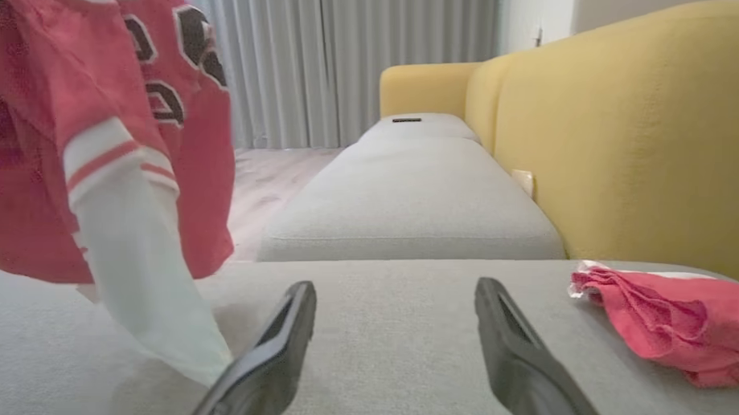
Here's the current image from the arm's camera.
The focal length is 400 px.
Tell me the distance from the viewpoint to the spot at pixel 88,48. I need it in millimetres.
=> 186 mm
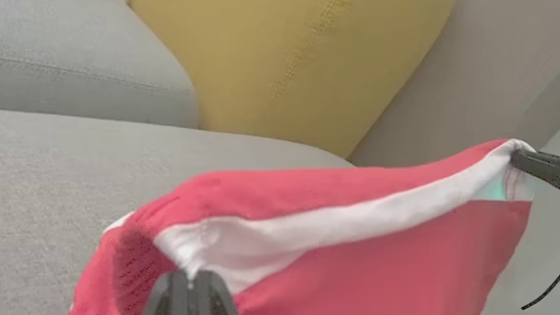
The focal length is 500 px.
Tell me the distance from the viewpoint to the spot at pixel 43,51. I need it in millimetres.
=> 539 mm
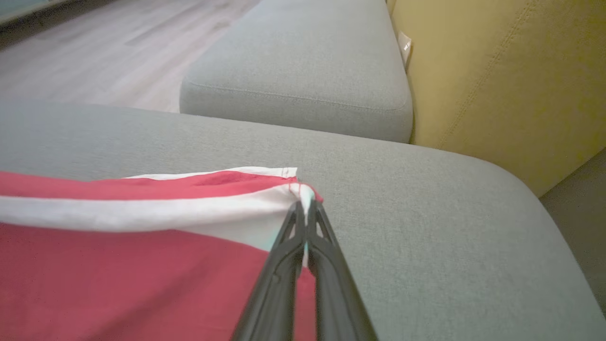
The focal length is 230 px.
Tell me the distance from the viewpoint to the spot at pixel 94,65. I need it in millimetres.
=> 1268 mm
